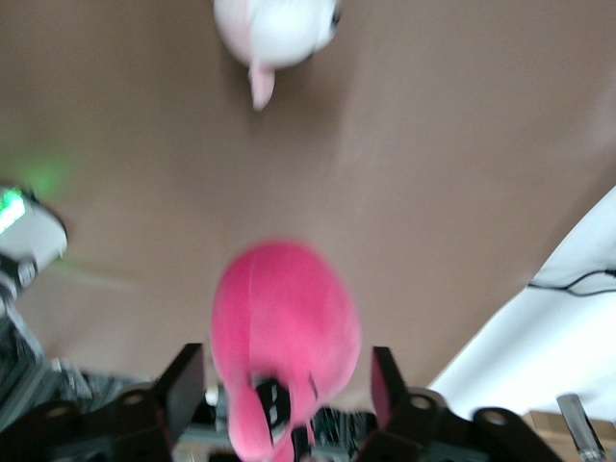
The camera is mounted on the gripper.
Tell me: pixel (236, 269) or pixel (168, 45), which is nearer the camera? pixel (236, 269)
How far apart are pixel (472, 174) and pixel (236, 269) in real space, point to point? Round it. ~17 inches
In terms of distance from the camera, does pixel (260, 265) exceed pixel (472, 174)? no
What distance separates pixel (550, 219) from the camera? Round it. ~25 inches
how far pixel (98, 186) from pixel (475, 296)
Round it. ~31 inches
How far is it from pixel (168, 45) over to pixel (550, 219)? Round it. ~26 inches
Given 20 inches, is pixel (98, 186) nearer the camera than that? no
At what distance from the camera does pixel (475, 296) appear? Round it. ~32 inches
